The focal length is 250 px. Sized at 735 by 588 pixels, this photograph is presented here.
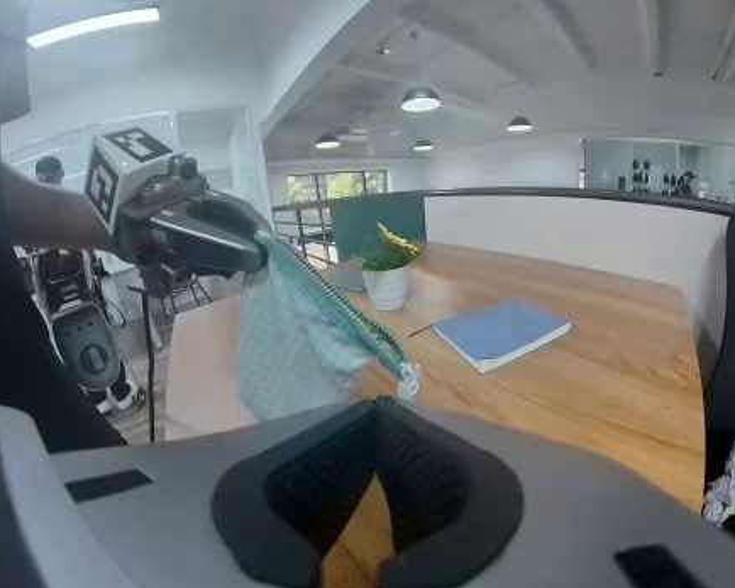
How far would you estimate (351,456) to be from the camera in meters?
0.091

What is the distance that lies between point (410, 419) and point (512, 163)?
6244 millimetres

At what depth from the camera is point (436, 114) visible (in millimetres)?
4616

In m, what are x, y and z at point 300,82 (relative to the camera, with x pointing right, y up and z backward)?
(-0.647, 1.952, -1.895)

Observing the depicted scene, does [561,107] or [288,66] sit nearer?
[288,66]

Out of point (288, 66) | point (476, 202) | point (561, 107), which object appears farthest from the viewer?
point (561, 107)

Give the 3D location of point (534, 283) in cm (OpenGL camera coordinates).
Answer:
(41.8, 2.0, -56.9)

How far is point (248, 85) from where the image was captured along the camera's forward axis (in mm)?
2452

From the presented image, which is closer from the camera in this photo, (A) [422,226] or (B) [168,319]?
(A) [422,226]

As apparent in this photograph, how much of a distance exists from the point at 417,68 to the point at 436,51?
48.3cm

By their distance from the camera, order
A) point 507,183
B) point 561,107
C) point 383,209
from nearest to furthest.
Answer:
point 383,209 < point 561,107 < point 507,183

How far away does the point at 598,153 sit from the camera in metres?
3.349

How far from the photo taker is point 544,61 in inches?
107.59

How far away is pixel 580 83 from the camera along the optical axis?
2.801 metres

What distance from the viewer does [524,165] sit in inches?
176.78

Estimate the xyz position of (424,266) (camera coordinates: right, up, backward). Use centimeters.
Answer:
(18.2, 8.6, -80.1)

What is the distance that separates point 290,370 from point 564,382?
341 millimetres

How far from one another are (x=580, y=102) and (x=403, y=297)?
5.548 m

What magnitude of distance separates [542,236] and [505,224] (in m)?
0.140

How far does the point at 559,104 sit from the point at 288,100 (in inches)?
185.87

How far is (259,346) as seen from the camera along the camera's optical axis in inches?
7.61

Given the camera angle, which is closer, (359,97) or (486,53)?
(486,53)

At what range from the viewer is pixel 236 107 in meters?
2.515
